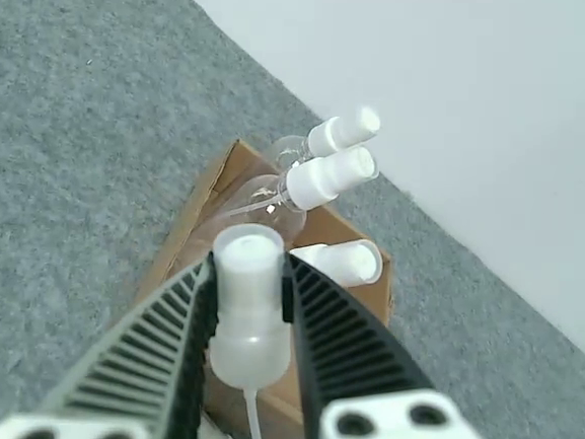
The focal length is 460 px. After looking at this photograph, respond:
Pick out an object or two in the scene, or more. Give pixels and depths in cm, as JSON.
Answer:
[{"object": "plain white wall", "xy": [464, 72], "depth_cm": 44.3}]

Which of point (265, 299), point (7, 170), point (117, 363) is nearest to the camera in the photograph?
point (117, 363)

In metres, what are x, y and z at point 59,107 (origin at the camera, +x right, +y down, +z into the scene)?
(-0.151, -0.072, 0.295)

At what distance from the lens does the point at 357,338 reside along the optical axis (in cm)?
9.8

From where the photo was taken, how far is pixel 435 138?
1.622 feet

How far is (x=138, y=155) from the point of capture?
31.2cm

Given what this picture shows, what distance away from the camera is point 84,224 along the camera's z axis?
0.265m

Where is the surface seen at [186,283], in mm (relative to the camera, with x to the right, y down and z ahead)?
(-27, 16, 117)

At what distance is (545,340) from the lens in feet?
1.832

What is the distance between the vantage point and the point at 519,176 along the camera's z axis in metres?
0.503

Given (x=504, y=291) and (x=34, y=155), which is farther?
(x=504, y=291)

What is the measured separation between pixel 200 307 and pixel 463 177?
46.3 cm

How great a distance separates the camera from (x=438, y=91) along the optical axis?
461 mm

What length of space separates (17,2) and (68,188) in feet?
0.508

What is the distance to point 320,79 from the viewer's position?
476mm

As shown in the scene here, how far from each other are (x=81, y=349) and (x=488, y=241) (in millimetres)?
484

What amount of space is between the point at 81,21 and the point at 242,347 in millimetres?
317

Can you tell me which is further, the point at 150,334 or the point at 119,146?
the point at 119,146
